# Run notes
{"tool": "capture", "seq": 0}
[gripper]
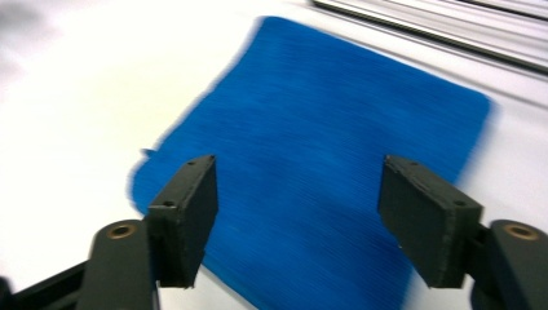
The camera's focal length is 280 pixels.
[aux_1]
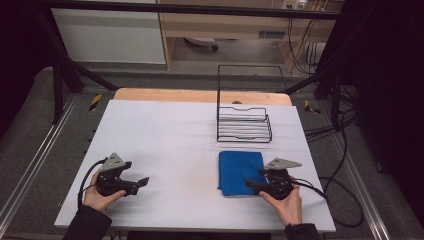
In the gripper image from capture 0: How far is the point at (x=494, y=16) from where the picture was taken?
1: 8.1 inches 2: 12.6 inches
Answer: 1
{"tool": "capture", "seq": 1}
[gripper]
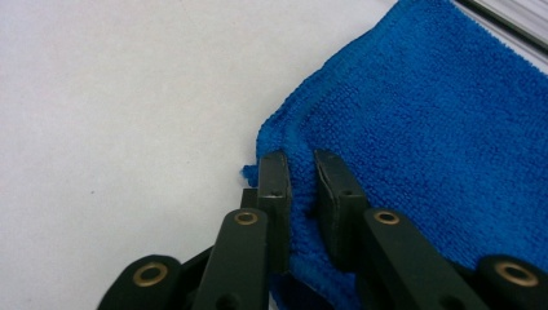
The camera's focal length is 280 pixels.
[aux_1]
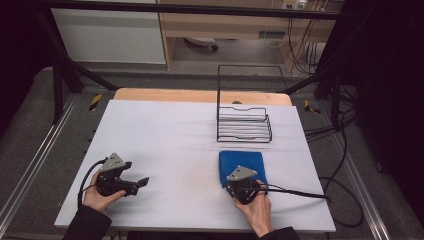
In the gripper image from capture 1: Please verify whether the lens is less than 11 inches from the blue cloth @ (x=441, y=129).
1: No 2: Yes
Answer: 2
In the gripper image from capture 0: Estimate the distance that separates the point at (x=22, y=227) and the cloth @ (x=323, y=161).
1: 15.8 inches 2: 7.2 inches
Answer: 2
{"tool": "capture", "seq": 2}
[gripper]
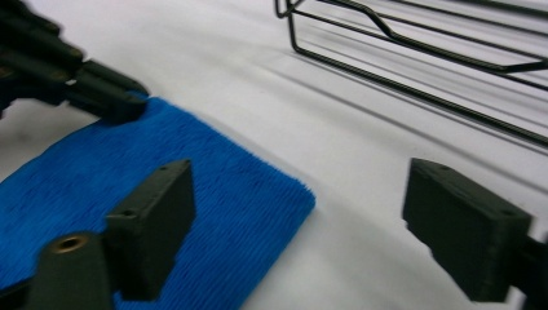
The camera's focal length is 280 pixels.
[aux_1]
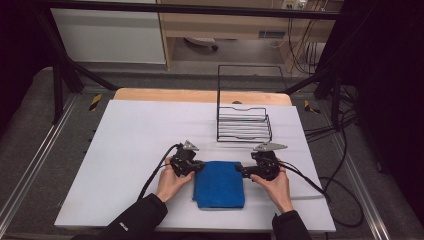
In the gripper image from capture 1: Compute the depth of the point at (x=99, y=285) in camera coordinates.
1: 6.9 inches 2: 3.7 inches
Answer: 2
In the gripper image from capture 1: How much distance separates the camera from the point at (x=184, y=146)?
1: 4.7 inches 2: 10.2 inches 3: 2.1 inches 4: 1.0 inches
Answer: 1
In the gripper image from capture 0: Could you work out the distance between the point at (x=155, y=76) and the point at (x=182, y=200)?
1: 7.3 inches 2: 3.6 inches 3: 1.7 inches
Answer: 1
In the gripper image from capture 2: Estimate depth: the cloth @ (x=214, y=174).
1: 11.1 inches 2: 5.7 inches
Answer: 2
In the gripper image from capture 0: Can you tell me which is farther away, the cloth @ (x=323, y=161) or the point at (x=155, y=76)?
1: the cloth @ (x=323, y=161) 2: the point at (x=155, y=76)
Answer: 2
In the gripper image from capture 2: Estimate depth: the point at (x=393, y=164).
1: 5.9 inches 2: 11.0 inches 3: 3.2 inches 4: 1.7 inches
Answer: 1
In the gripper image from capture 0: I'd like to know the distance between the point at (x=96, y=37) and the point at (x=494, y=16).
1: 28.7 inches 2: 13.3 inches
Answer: 2
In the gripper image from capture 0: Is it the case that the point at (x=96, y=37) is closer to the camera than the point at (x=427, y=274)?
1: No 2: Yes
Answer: 1
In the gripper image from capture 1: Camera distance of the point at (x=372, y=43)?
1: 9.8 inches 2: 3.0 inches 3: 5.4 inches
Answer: 3
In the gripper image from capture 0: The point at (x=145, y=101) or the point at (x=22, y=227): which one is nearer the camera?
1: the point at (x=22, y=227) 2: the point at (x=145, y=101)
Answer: 1
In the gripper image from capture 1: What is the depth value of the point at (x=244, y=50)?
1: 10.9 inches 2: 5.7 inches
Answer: 2
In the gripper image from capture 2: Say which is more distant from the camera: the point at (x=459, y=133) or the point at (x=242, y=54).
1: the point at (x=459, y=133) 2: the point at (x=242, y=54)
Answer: 2
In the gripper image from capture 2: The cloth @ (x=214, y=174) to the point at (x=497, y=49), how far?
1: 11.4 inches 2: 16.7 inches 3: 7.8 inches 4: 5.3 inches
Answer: 3
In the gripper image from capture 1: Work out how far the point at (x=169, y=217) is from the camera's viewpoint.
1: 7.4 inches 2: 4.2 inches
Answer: 2
